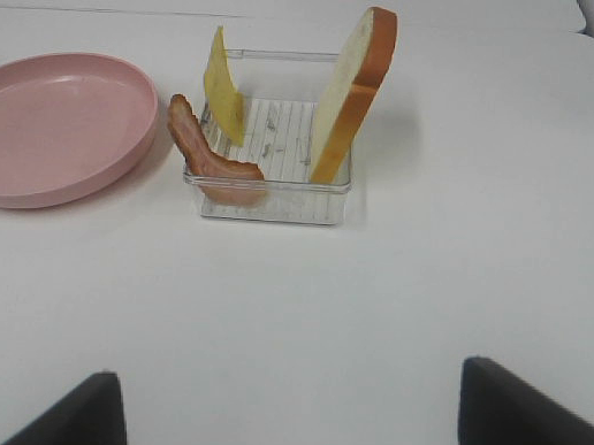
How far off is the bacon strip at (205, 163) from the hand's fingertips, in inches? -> 14
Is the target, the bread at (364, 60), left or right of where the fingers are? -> right
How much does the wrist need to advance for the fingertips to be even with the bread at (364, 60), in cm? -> 34
